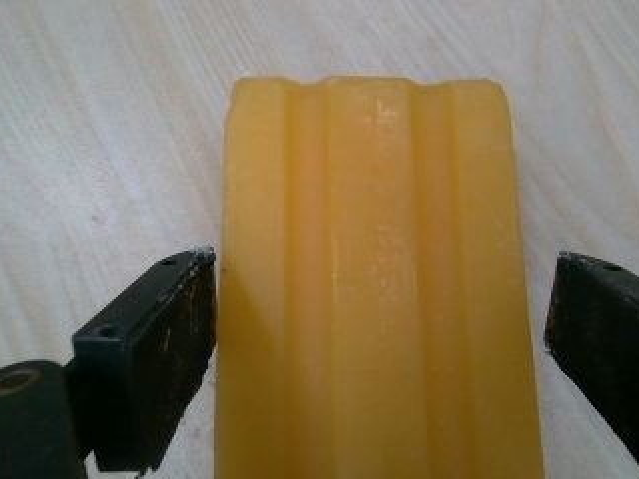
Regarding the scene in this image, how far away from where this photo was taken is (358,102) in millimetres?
108

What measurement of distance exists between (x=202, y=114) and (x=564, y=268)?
0.362 feet

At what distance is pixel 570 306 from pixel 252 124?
3.20 inches

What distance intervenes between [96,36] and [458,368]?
0.483 ft

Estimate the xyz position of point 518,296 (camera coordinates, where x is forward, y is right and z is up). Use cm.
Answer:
(9.3, 4.3, -1.2)

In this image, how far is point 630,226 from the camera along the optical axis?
0.130 m

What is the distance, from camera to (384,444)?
9.5 cm

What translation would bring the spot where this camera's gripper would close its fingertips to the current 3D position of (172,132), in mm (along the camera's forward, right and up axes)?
(25, -59, 40)

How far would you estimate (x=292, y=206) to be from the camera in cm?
10.5

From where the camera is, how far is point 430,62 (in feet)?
0.459

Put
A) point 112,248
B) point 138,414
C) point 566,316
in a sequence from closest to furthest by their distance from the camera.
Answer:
1. point 138,414
2. point 566,316
3. point 112,248

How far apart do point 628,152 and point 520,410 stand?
0.306 feet

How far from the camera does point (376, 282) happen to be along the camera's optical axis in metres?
0.101

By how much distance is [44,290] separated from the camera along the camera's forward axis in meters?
0.129

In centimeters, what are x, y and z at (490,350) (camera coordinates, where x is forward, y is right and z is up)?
(9.9, 4.0, -2.6)

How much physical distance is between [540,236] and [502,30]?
7.0 centimetres

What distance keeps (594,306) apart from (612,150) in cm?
8.3

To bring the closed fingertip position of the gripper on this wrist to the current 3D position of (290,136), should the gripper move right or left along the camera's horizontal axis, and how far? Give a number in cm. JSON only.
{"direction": "left", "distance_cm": 2.1}

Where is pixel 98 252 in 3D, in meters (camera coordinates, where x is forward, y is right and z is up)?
(0.131, -0.065, -0.004)

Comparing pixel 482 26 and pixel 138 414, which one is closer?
pixel 138 414

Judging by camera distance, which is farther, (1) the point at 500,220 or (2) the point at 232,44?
(2) the point at 232,44

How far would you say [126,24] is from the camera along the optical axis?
0.143 m

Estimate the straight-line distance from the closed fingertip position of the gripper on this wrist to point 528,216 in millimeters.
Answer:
56

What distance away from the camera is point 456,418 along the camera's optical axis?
97 millimetres

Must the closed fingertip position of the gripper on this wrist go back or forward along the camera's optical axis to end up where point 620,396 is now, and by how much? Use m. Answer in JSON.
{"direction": "back", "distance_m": 0.041}

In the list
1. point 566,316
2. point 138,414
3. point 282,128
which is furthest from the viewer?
point 282,128

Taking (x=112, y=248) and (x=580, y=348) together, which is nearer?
(x=580, y=348)
